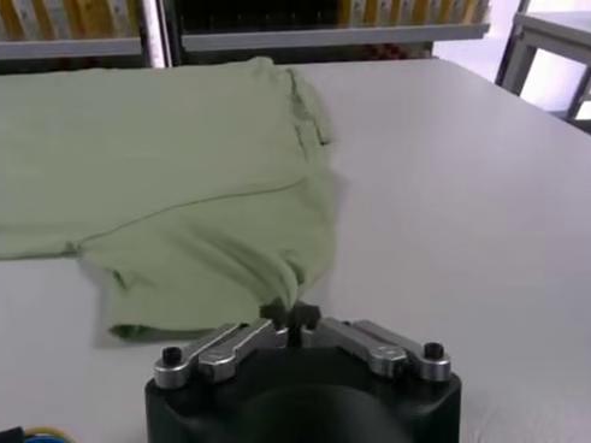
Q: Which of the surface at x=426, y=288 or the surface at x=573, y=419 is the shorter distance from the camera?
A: the surface at x=573, y=419
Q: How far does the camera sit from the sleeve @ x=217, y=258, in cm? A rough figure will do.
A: 26 centimetres
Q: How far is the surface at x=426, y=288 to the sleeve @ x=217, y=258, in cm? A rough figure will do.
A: 14 centimetres
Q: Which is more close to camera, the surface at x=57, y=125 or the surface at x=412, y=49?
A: the surface at x=57, y=125
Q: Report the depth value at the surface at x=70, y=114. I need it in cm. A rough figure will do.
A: 45 centimetres
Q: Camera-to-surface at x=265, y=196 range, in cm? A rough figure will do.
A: 33 centimetres
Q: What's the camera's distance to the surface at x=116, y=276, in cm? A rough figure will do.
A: 25 centimetres
